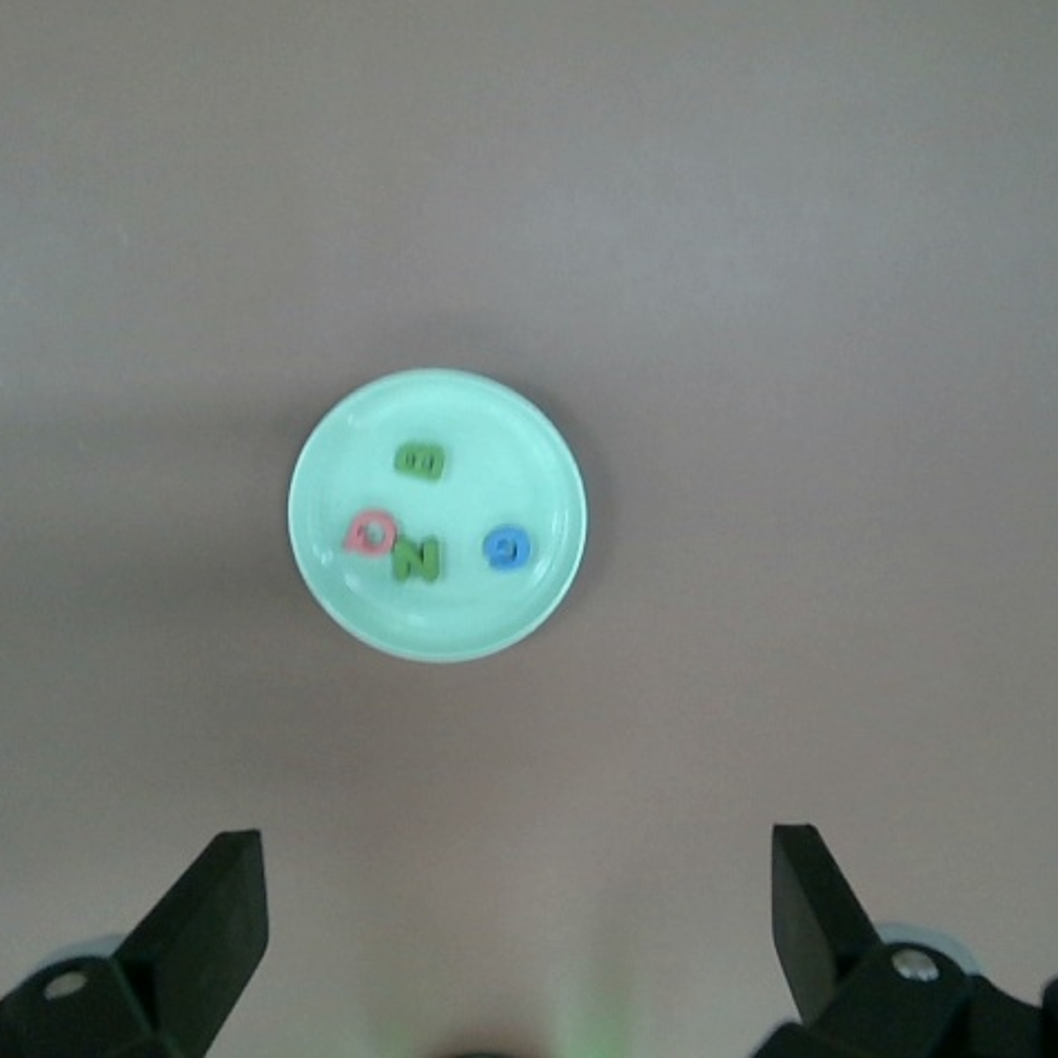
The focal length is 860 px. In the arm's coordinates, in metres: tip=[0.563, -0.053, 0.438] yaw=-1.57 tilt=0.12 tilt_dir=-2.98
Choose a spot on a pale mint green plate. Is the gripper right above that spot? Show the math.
Pale mint green plate: pixel (506, 460)
Where the gripper would land: (539, 470)
Gap right in the image ≈ -0.023 m
Gap up in the image ≈ 0.007 m
Image right, in the arm's axes = (cos(yaw), sin(yaw)) = (cos(-1.57), sin(-1.57)) = (0.001, -1.000)
Image up, in the arm's axes = (-sin(yaw), cos(yaw)) = (1.000, 0.001)
Move = gap right · image right + gap up · image up = -0.023 · (0.001, -1.000) + 0.007 · (1.000, 0.001) = (0.007, 0.023) m
New position = tip + move = (0.563, -0.053) + (0.007, 0.023) = (0.570, -0.030) m
Length of the move = √(0.007² + 0.023²) = 0.024 m
Lined up (within 0.02 m)? 0.024 ≥ 0.02, so no
